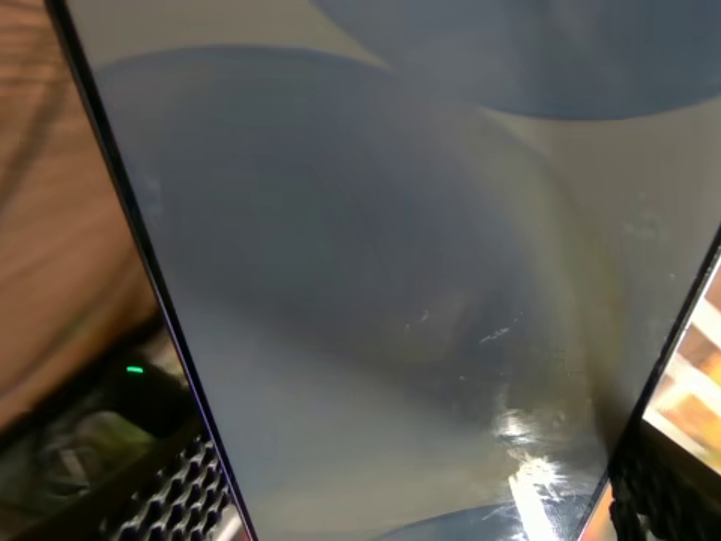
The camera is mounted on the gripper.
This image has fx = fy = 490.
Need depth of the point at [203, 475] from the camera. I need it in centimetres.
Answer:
approx. 8.7cm
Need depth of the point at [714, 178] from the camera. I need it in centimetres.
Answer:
approx. 5.8cm
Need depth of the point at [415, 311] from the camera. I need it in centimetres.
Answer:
approx. 7.5cm
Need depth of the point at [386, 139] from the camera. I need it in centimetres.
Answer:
approx. 6.2cm
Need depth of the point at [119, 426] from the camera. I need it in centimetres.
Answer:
approx. 51.5cm
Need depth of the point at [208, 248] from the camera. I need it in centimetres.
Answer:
approx. 7.1cm
